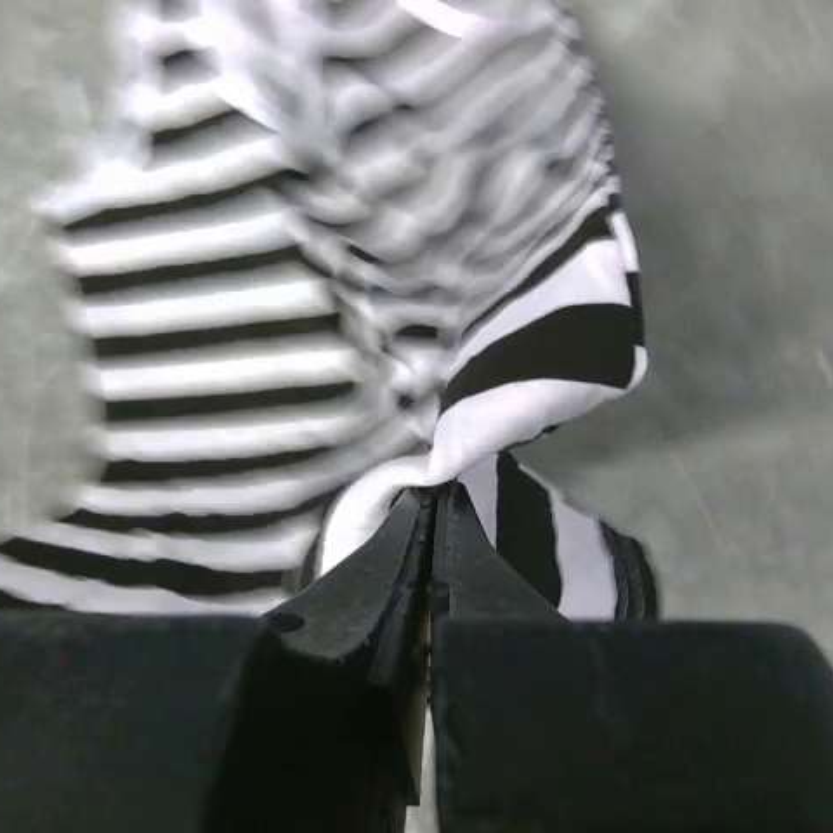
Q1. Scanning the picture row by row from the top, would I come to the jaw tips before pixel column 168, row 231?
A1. No.

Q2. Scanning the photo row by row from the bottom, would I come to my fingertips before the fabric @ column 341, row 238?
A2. Yes.

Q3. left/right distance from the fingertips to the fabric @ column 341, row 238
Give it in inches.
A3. 2.4 inches to the left.

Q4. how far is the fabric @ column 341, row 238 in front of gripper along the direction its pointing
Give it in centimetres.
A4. 22.0 centimetres.

